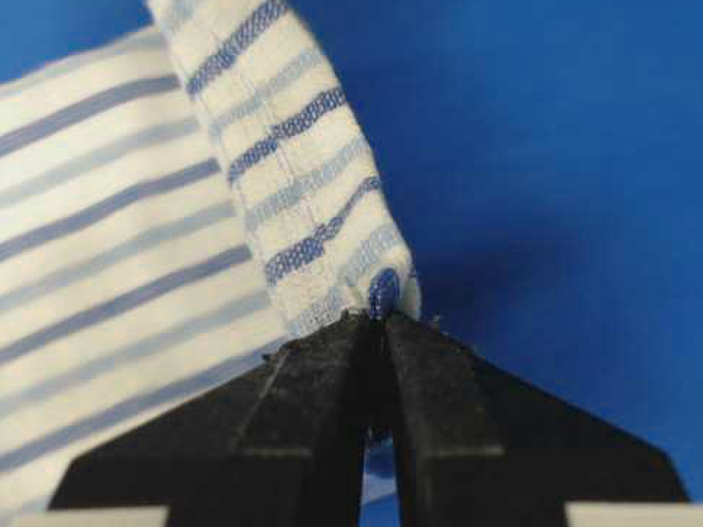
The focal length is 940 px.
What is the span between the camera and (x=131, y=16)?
27.4 centimetres

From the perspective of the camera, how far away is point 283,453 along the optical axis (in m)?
0.088

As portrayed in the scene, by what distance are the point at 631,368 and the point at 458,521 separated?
165 millimetres

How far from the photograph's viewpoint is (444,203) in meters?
0.250

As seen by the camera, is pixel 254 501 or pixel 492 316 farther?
pixel 492 316

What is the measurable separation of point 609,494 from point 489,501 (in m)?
0.011

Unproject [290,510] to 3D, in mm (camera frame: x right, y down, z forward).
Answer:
(-5, 21, 79)

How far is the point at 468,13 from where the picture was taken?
26.8 centimetres

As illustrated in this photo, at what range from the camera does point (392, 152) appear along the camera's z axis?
25.6cm

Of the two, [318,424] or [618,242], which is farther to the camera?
[618,242]

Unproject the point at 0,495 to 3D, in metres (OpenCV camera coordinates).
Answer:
(-0.085, 0.056, 0.229)

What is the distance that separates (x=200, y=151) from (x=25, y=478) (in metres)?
0.094

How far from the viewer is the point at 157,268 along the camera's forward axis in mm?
246

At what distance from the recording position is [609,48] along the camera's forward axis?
0.261 meters

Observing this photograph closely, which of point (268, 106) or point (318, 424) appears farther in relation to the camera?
point (268, 106)

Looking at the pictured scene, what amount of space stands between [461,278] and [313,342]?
0.116 metres

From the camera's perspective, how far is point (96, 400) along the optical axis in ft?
0.777

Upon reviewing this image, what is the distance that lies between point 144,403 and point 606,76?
15.1cm

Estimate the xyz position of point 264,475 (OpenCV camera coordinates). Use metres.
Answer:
(-0.008, 0.019, 0.083)

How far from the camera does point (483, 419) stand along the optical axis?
99mm
